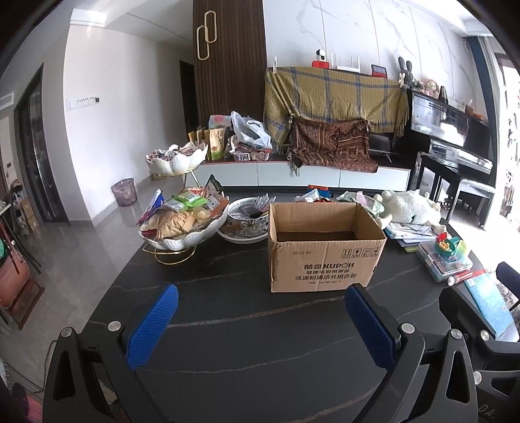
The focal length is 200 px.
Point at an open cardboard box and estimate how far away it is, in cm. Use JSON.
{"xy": [325, 256], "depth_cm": 36.4}
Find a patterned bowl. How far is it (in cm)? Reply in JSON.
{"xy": [245, 224], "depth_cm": 58.1}
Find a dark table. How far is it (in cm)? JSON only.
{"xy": [246, 341], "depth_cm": 34.2}
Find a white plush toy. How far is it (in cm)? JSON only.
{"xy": [409, 203], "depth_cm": 53.8}
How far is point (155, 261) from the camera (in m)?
0.542
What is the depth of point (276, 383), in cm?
26.5
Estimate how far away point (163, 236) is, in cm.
45.8
